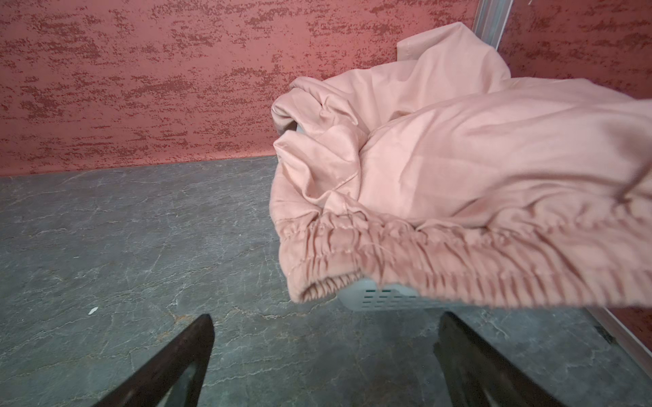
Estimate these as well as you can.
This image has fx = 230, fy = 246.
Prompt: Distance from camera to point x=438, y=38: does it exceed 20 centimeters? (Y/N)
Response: Y.

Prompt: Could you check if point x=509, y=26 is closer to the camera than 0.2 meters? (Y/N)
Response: N.

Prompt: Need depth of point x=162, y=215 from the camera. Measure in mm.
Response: About 331 millimeters.

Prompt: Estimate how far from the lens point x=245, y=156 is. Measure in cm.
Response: About 45.4 centimeters.

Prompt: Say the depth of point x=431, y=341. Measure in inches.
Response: About 7.3 inches.

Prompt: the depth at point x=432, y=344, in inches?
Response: About 7.2 inches.

